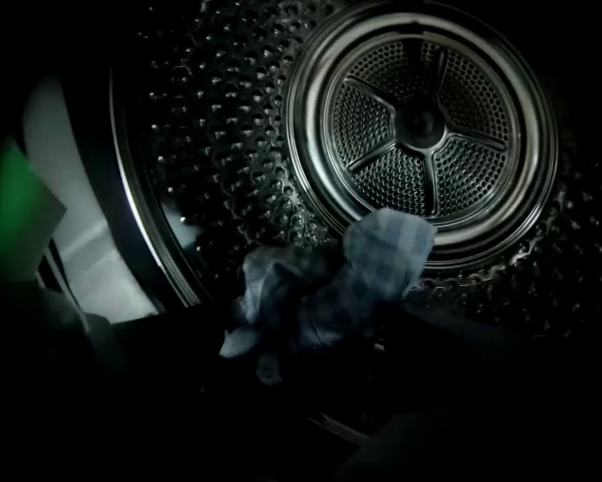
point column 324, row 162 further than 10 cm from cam Yes.
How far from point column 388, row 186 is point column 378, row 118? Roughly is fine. 15 cm.
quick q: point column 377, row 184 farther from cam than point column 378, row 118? Yes.
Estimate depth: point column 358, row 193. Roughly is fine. 33 cm.
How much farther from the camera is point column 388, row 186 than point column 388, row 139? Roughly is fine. 5 cm.
